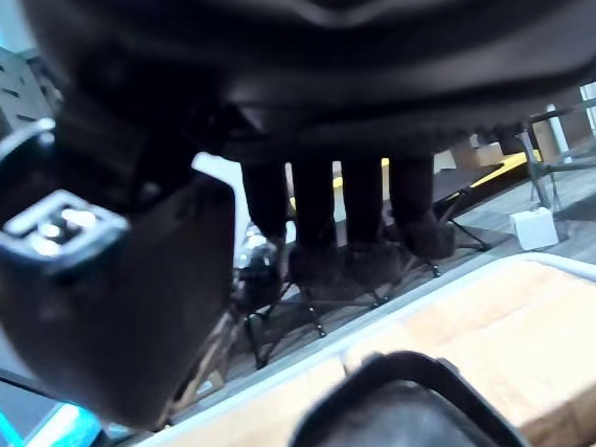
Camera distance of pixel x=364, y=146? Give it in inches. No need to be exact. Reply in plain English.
In this image, the depth of pixel x=364, y=146 is roughly 3 inches.
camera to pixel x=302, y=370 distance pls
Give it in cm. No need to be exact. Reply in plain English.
The distance from the camera to pixel x=302, y=370 is 33 centimeters.
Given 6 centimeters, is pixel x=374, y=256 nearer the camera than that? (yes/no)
No.
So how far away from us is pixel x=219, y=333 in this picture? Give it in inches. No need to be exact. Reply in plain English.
Along the camera's viewing axis, pixel x=219, y=333 is 3 inches out.
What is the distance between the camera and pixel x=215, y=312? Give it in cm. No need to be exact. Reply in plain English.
Seen from the camera, pixel x=215, y=312 lies at a depth of 7 centimeters.
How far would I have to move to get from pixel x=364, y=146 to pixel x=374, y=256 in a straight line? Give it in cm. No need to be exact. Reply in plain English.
The distance separating pixel x=364, y=146 and pixel x=374, y=256 is roughly 4 centimeters.
